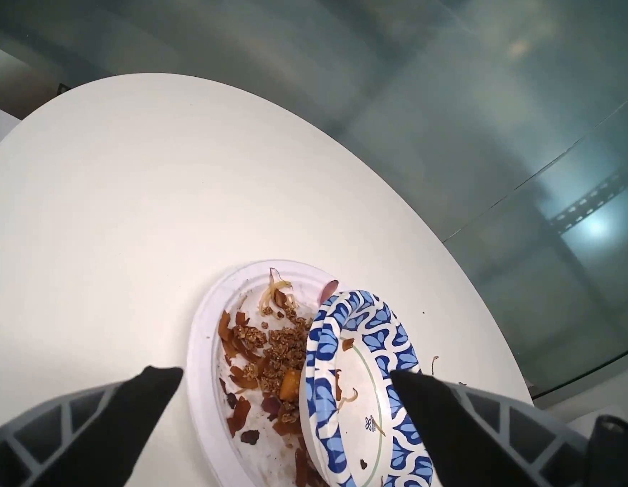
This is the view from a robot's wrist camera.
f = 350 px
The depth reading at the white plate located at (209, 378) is 8.3 inches.
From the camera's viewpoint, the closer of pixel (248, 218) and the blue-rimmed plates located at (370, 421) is the blue-rimmed plates located at (370, 421).
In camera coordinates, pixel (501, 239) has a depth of 42.4 inches.
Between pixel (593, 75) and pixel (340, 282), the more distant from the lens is pixel (593, 75).
